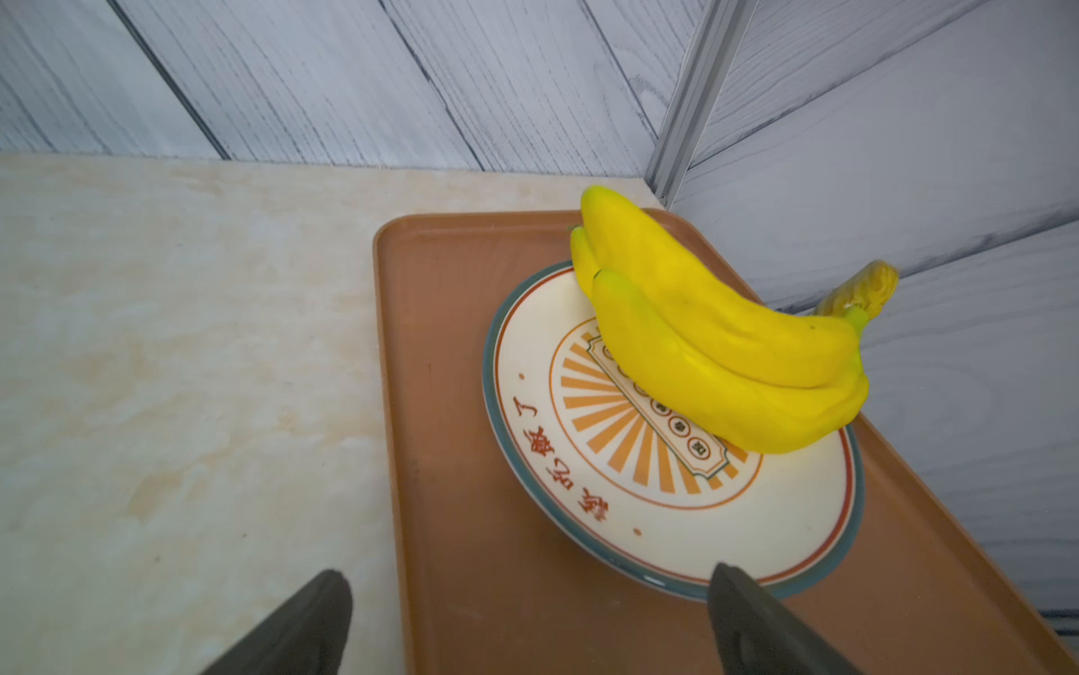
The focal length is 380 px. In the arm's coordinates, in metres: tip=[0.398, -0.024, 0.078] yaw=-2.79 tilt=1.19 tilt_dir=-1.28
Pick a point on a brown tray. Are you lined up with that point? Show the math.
Brown tray: pixel (468, 585)
Where the gripper would land if it went straight down: (511, 613)
Gap right in the image ≈ -0.016 m
Gap up in the image ≈ 0.008 m
Image right, in the arm's axes = (cos(yaw), sin(yaw)) = (cos(-2.79), sin(-2.79)) = (-0.939, -0.344)
Image up, in the arm's axes = (-sin(yaw), cos(yaw)) = (0.344, -0.939)
Move = gap right × image right + gap up × image up = -0.016 × (-0.939, -0.344) + 0.008 × (0.344, -0.939) = (0.018, -0.002) m
New position = tip + move = (0.398, -0.024) + (0.018, -0.002) = (0.416, -0.026) m
Distance to move = √(0.018² + (-0.002)²) = 0.018 m
Lined up (within 0.02 m)? 0.018 < 0.02, so yes
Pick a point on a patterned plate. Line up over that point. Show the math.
Patterned plate: pixel (583, 502)
Where the gripper would land if it went straight down: (511, 613)
Gap right in the image ≈ 0.026 m
Gap up in the image ≈ 0.034 m
Image right, in the arm's axes = (cos(yaw), sin(yaw)) = (cos(-2.79), sin(-2.79)) = (-0.939, -0.344)
Image up, in the arm's axes = (-sin(yaw), cos(yaw)) = (0.344, -0.939)
Move = gap right × image right + gap up × image up = 0.026 × (-0.939, -0.344) + 0.034 × (0.344, -0.939) = (-0.013, -0.041) m
New position = tip + move = (0.398, -0.024) + (-0.013, -0.041) = (0.385, -0.065) m
Distance to move = √((-0.013)² + (-0.041)²) = 0.043 m
Lined up to begin with (within 0.02 m)? 0.043 ≥ 0.02, so no
